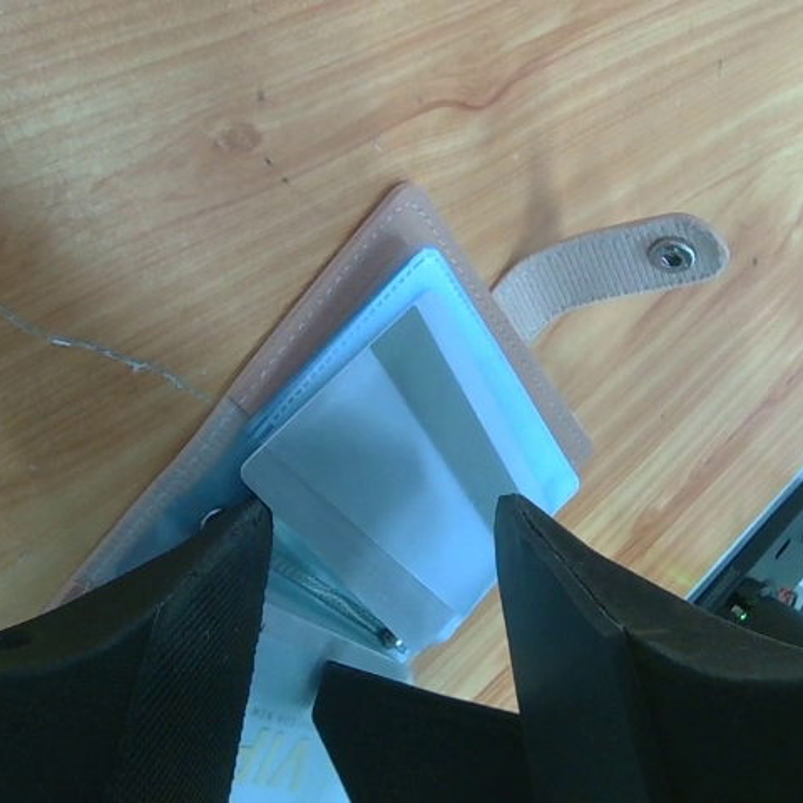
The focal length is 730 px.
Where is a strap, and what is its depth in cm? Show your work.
Position in the image: (664, 251)
Edge pixels: (501, 307), (715, 232)
Size in pixels = sqrt((715 - 501)^2 + (307 - 232)^2) = 227 px
True size: about 5.1 cm
Distance from the camera = focal length * true size / size in pixels = 730 * 5.1 / 227 = 16.4 cm
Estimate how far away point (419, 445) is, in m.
0.164
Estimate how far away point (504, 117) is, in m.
0.162
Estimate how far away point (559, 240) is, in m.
0.189
